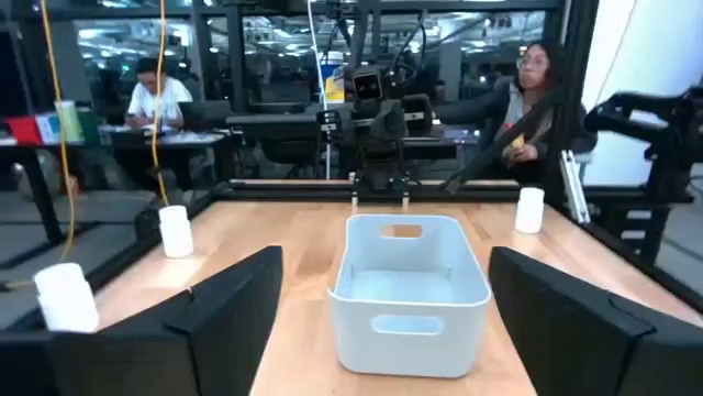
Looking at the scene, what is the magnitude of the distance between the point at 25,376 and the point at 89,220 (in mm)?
3614

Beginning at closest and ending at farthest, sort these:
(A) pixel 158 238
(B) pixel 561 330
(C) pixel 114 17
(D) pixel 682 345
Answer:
(D) pixel 682 345
(B) pixel 561 330
(A) pixel 158 238
(C) pixel 114 17

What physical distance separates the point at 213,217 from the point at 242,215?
5.3 cm

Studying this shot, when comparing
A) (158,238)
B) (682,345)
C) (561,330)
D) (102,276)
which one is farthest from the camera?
(158,238)

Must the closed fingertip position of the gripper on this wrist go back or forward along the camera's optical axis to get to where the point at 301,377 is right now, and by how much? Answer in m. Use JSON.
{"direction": "forward", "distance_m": 0.203}

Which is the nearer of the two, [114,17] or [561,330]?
[561,330]

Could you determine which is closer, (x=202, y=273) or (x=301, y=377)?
(x=301, y=377)

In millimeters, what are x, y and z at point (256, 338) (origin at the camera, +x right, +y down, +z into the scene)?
(-22, 30, 78)

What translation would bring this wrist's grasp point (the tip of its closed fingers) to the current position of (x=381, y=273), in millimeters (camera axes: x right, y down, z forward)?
(26, 78, 368)

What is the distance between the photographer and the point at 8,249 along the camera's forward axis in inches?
96.15

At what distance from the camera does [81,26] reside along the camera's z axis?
2.550 metres

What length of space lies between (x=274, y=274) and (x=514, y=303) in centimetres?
6.2

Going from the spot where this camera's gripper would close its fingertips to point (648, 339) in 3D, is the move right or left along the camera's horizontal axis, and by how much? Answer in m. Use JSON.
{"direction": "right", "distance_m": 0.036}

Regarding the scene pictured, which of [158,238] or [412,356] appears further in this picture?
[158,238]

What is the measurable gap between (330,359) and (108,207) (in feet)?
12.047

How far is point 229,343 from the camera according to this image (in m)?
0.067

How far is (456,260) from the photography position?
1.396 feet

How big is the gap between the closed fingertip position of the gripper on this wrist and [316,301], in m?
0.334

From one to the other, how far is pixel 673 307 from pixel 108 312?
64.9 cm

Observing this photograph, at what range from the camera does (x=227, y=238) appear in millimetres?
591

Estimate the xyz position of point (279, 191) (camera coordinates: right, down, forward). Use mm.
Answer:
(-173, -21, 819)

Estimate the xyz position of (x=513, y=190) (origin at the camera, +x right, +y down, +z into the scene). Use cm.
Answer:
(35.9, -2.3, 80.1)

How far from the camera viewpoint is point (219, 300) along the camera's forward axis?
0.234 ft

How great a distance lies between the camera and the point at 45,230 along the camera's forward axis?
2.700 metres

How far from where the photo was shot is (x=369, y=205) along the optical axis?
74.4 centimetres

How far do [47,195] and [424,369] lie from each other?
3194 mm

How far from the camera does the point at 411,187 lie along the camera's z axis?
78.9cm
